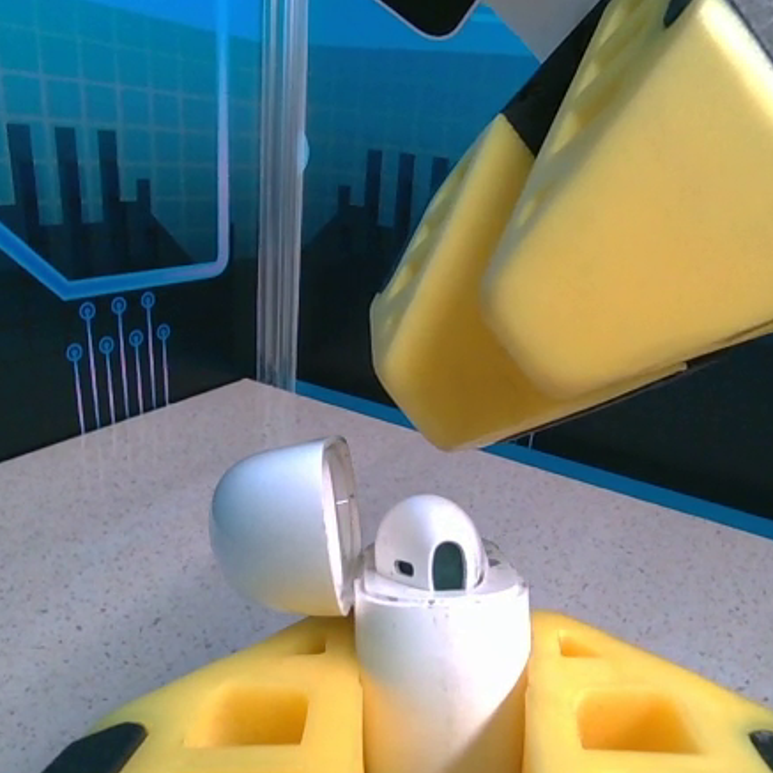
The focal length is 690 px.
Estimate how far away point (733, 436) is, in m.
0.688
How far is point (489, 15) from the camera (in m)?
0.693
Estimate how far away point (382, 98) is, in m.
0.773
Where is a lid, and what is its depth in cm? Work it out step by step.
Location: (283, 505)
Edge pixels: (285, 448), (285, 611)
Span in the image = 611 - 448 = 163 px
Physical span ≈ 1.9 cm
Depth = focal length · physical span / span in the image = 690 · 1.9 / 163 = 8.0 cm
